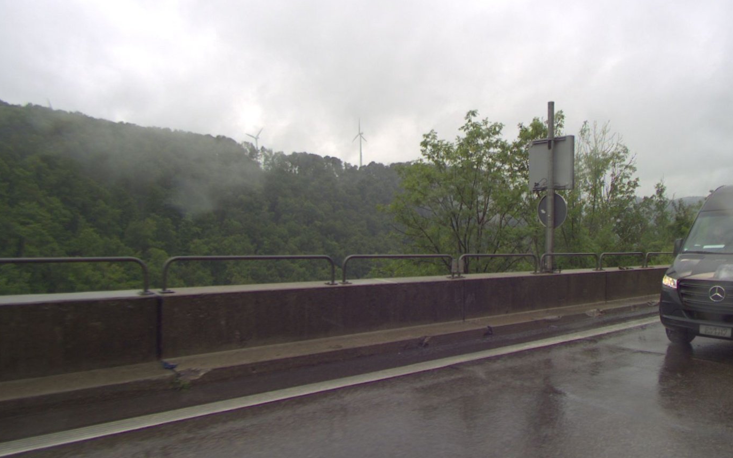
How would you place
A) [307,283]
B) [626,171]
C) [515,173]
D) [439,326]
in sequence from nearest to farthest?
1. [307,283]
2. [439,326]
3. [515,173]
4. [626,171]

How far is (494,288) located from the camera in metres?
9.52

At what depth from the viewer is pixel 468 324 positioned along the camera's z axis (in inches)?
338

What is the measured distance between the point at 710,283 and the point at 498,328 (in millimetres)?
3782

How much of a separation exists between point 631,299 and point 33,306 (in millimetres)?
11698

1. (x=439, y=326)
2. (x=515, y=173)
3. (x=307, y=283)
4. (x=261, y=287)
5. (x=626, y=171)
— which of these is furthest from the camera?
(x=626, y=171)

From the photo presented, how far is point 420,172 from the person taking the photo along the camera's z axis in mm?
18019

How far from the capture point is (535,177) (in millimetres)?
11651

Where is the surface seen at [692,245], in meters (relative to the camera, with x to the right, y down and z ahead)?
(5.25, 0.25, 8.12)

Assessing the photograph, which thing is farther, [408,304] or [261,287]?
[408,304]

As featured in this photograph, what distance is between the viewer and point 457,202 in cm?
1978

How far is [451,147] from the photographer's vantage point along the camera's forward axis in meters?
21.2

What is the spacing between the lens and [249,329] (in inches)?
263

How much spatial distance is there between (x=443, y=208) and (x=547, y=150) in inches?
291

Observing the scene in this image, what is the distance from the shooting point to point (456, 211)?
1850cm

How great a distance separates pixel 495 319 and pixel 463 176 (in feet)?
31.3

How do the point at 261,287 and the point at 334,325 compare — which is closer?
the point at 261,287

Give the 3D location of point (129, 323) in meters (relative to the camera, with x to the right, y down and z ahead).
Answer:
(-2.52, 0.99, 5.91)

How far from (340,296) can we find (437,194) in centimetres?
1004

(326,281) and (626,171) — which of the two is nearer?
(326,281)

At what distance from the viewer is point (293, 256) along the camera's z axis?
727 cm

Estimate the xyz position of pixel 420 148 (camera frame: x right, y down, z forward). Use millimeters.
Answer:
(2059, -2908, 19862)

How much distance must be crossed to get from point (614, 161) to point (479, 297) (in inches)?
1197
